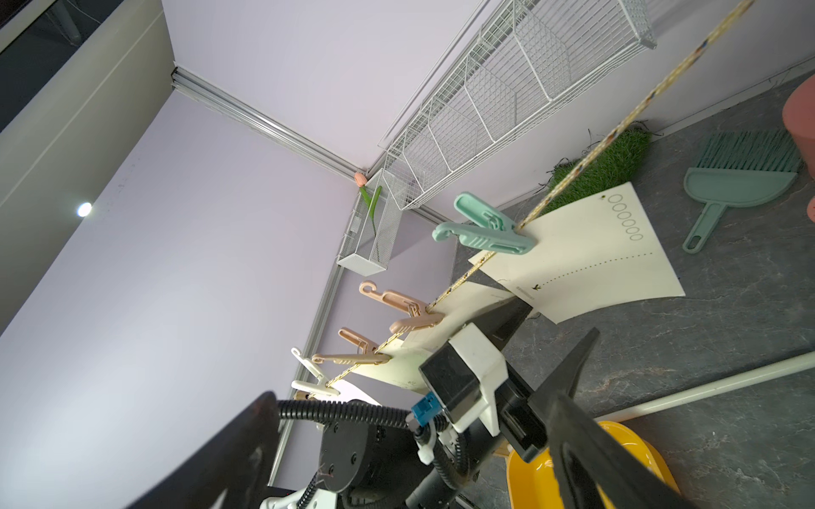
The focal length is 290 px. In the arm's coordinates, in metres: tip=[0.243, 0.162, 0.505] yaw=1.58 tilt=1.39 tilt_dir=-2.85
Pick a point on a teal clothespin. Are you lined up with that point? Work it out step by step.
Teal clothespin: pixel (485, 231)
Where the gripper would land, going straight down: right of the picture
Gap right in the picture ~ 0.016 m (measured parallel to the ground, though from here the point appears left of the landing spot)
Gap up in the picture ~ 0.093 m
Picture right, in the arm's axes = (cos(yaw), sin(yaw)) = (cos(1.58), sin(1.58)) = (-0.009, 1.000)
Picture up, in the arm's axes = (-sin(yaw), cos(yaw)) = (-1.000, -0.009)
Move = gap right * picture right + gap up * picture up = 0.016 * (-0.009, 1.000) + 0.093 * (-1.000, -0.009) = (-0.093, 0.015) m
Target = tip + move = (0.243, 0.162) + (-0.093, 0.015) = (0.150, 0.177) m
Distance to move = sqrt((-0.093)**2 + 0.015**2) = 0.094 m
Lined up (within 0.02 m)? 0.094 >= 0.02, so no
